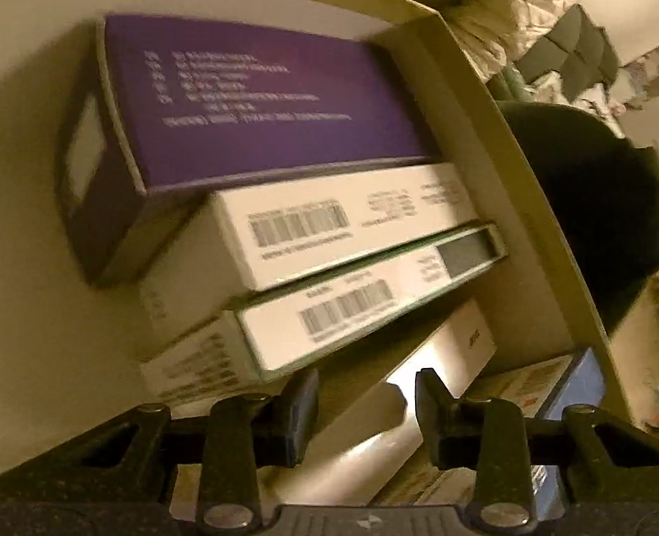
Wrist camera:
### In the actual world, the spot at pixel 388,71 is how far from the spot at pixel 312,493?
About 6.9 in apart.

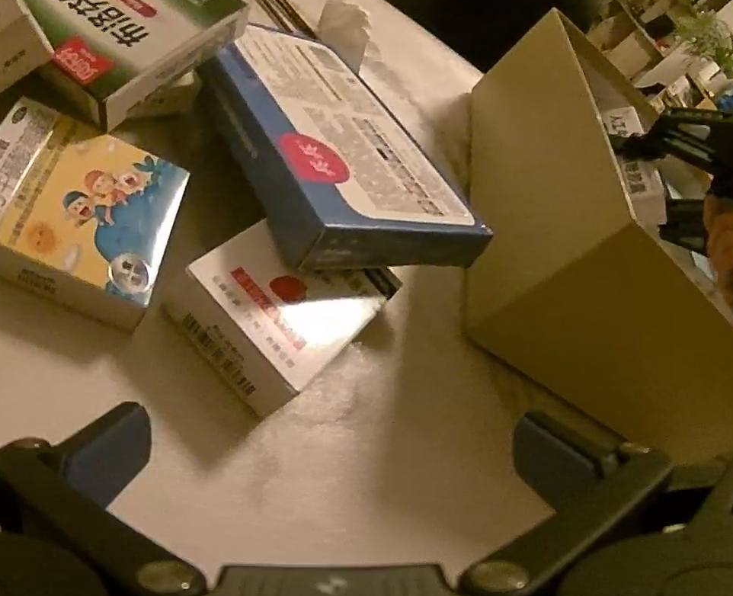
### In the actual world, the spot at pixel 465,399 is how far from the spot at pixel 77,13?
About 9.9 in apart.

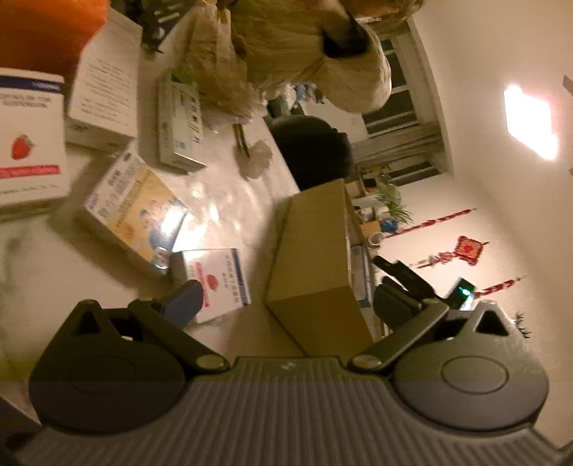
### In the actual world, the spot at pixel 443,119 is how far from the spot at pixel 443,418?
About 167.5 in apart.

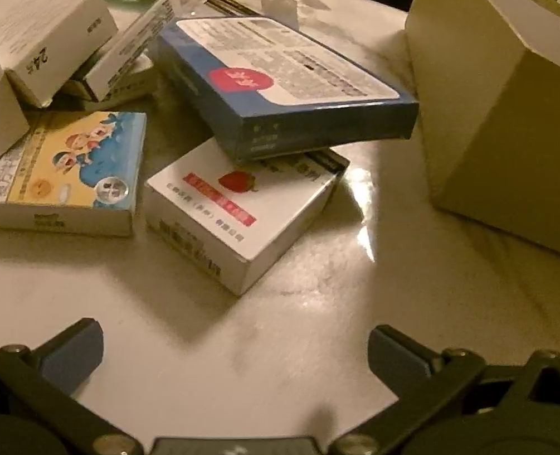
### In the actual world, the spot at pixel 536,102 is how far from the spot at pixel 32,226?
About 9.6 in apart.

